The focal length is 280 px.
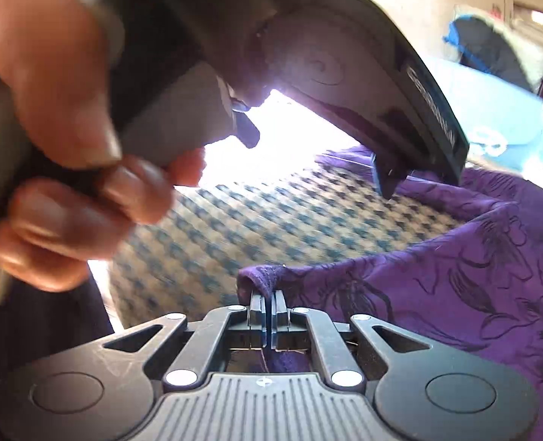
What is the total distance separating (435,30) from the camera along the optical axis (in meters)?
1.056

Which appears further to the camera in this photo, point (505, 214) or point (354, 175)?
point (354, 175)

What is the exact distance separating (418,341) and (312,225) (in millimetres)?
181

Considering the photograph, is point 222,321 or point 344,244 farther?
point 344,244

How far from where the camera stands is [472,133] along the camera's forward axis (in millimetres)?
399

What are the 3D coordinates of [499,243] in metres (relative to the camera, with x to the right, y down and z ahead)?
(0.209, 0.019, 0.194)

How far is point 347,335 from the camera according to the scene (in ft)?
0.271

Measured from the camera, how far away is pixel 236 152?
0.358 meters

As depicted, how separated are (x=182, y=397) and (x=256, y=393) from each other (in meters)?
0.016

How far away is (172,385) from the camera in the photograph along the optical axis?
0.171 feet

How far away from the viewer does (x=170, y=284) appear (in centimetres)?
17.9

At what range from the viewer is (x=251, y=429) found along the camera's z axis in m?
0.041

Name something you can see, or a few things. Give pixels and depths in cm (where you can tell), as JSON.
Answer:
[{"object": "purple garment", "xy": [431, 261]}, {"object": "houndstooth bed cover", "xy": [280, 227], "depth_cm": 24.0}]

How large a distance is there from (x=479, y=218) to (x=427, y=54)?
1.406 m

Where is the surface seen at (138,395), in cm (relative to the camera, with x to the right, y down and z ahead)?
(-2.8, 3.7, 4.6)

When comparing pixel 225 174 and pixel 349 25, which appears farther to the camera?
pixel 225 174

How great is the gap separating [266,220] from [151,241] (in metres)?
0.099

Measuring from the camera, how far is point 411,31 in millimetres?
1019
